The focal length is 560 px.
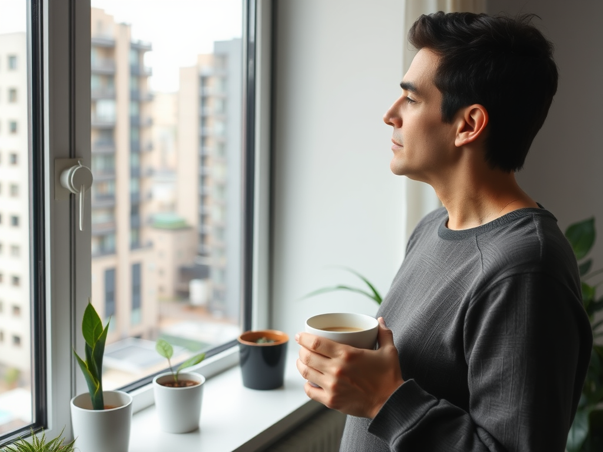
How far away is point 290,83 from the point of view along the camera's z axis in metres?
1.85

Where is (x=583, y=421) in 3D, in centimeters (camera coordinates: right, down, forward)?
(88, 61, 174)

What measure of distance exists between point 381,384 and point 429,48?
2.00 feet

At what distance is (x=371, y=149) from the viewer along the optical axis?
1708 millimetres

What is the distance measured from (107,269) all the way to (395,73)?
96 cm

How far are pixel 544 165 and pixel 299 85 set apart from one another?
42.2 inches

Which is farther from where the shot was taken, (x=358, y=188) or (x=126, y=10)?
(x=358, y=188)

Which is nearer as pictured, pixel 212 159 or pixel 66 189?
pixel 66 189

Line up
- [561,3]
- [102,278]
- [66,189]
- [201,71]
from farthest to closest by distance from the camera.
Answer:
[561,3], [201,71], [102,278], [66,189]

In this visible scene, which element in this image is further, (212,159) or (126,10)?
(212,159)

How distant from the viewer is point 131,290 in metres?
1.54

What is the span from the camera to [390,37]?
1.63 m

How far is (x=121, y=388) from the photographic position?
1450 millimetres

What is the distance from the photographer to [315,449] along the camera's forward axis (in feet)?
5.21

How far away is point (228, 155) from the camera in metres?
1.83

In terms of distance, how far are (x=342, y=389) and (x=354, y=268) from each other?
91 cm

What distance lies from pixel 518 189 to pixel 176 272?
1048 millimetres

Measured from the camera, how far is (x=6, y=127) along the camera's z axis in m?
1.12

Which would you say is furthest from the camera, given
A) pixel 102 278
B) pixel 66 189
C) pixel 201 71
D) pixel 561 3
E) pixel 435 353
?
pixel 561 3

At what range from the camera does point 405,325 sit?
3.33 feet

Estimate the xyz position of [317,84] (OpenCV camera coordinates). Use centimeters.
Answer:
(5, -45, 179)

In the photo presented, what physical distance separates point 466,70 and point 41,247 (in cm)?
91

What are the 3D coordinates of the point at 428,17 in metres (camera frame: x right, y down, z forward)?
(0.24, -0.39, 1.06)
